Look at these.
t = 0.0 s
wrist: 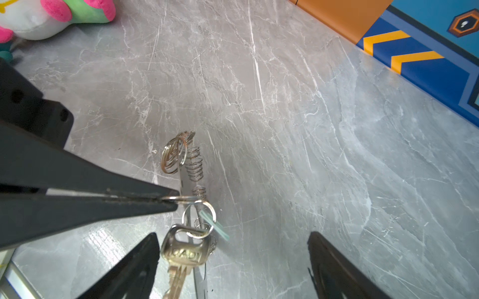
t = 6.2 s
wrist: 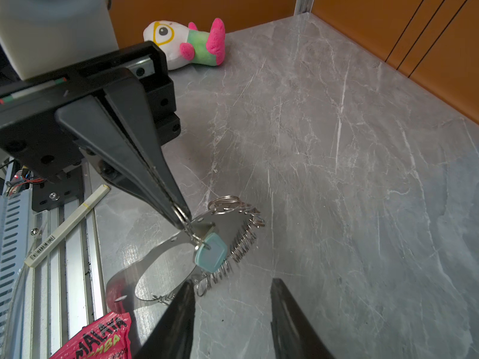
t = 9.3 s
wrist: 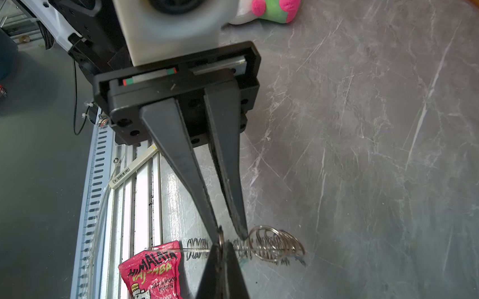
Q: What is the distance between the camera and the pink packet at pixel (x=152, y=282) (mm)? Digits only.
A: 241
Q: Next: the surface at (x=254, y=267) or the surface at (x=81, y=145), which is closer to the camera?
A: surface at (x=254, y=267)
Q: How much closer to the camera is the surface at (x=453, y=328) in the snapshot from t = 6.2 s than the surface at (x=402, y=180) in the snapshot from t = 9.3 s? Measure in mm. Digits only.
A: 56
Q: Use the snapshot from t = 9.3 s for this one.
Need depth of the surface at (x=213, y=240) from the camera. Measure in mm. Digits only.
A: 100
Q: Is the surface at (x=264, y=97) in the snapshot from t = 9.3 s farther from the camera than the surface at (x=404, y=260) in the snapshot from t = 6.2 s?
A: yes
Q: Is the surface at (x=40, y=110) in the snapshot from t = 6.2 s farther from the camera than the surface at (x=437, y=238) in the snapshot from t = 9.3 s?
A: no
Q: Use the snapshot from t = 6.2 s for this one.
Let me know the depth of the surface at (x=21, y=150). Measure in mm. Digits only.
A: 99
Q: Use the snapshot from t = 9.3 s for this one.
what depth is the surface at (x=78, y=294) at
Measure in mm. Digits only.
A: 249
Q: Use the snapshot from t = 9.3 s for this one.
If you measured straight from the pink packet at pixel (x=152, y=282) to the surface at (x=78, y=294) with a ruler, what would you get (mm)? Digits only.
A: 115
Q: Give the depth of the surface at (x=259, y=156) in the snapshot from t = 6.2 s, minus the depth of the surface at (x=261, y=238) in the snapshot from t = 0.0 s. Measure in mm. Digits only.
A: 116
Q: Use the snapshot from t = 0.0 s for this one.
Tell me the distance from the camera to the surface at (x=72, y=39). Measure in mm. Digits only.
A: 323
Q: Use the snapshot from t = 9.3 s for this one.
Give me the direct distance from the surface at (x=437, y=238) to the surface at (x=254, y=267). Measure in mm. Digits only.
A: 240
